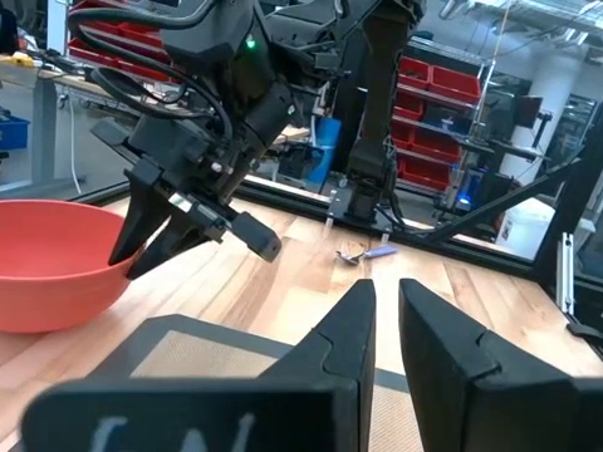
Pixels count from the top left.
forward gripper travel left to the red bowl near (35, 281) ... 0.15m.
the red bowl near (35, 281) side relative to gripper (left/right) ... Left.
